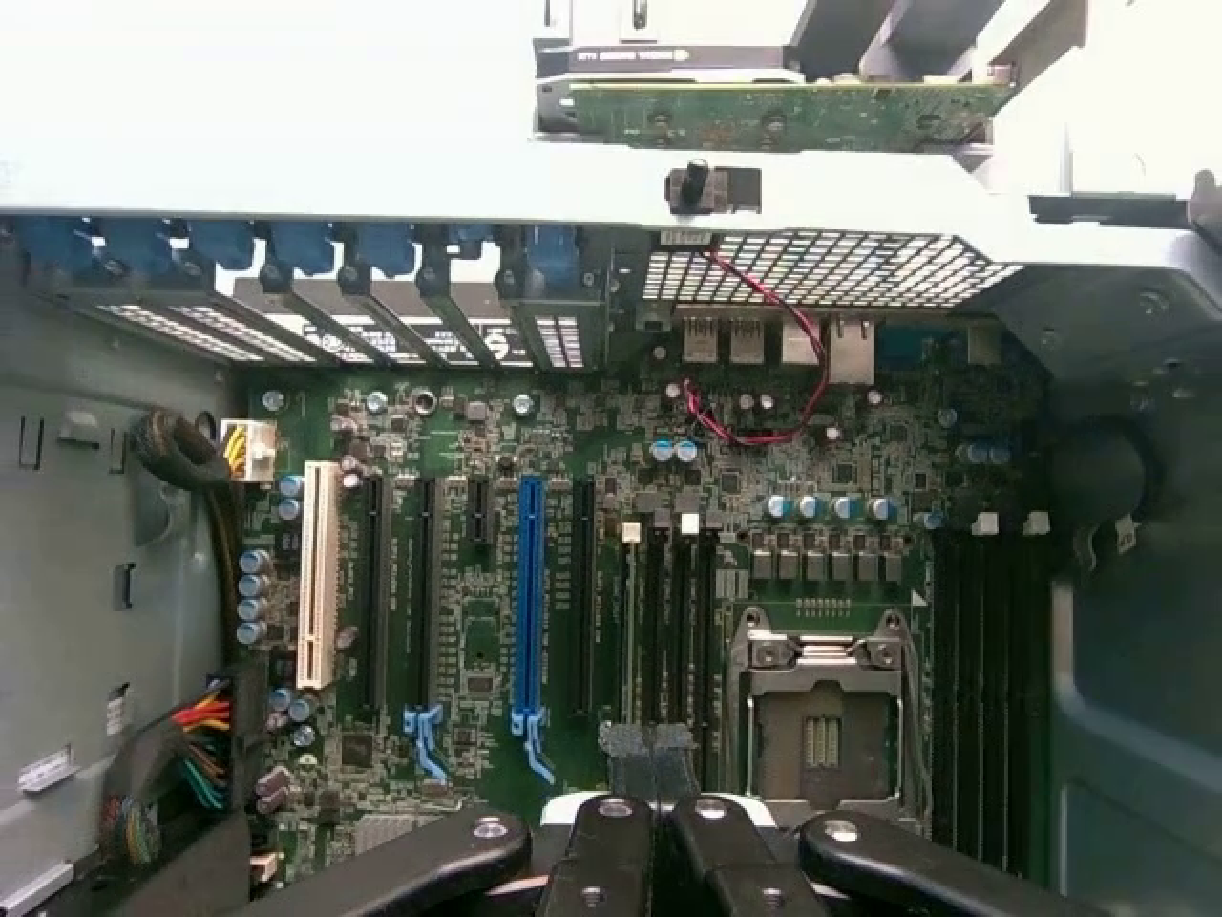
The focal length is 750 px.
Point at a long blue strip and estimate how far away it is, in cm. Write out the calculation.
Position in the image: (529, 595)
Edge pixels: (524, 476), (532, 770)
Apparent size = √((532 − 524)² + (770 − 476)²) = 294 px
Real size ≈ 11.0 cm
Depth = focal length × real size / apparent size = 750 × 11.0 / 294 = 28.1 cm
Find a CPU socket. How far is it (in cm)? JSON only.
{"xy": [821, 709], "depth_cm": 29.3}
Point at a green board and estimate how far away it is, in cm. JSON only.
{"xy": [793, 107], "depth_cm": 25.6}
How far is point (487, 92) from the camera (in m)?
0.323
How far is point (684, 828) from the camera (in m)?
0.096
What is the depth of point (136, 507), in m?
0.244
